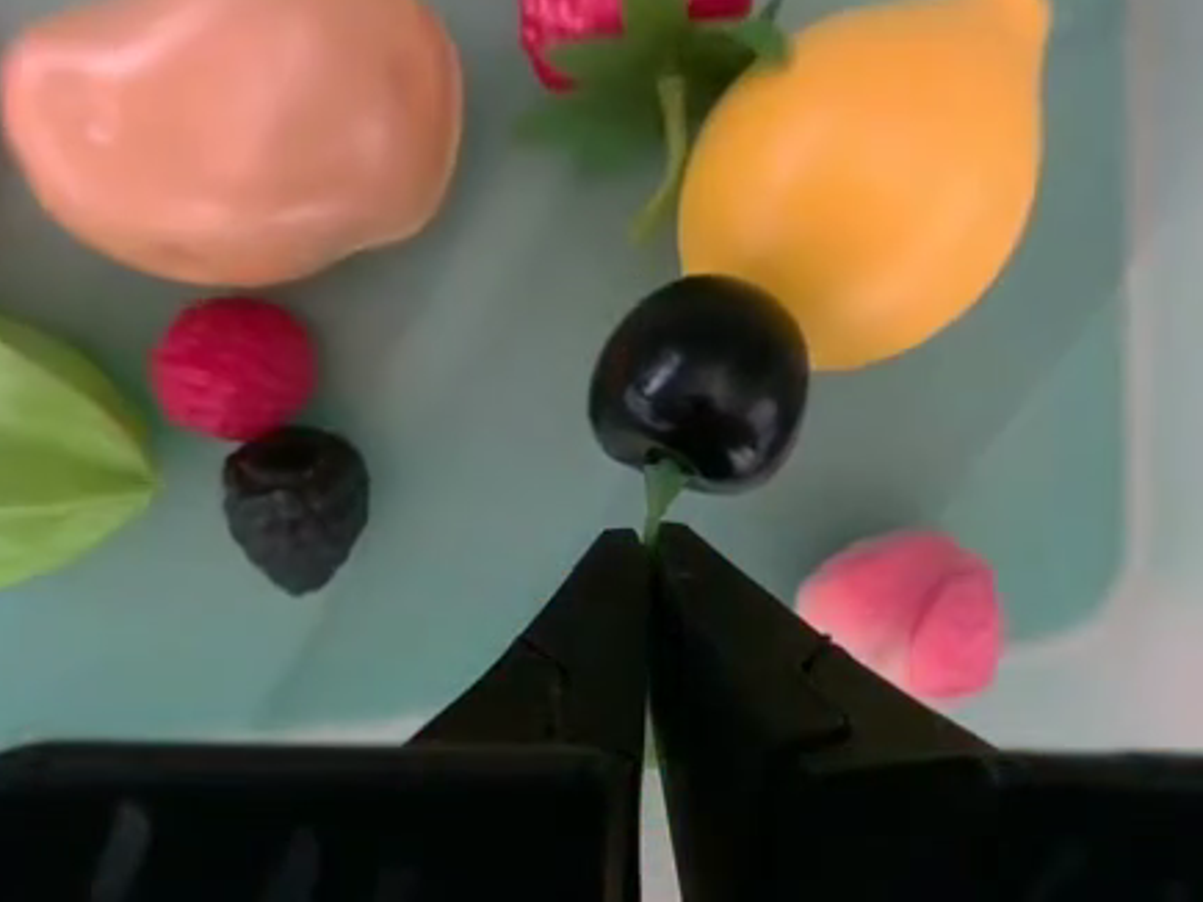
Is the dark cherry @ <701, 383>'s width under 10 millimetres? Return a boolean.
false

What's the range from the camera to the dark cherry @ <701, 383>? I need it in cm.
roughly 9.4 centimetres

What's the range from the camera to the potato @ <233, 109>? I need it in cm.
roughly 10.7 centimetres

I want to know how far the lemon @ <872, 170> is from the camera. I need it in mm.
roughly 105 millimetres

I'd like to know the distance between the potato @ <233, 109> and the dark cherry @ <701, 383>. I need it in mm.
roughly 65 millimetres

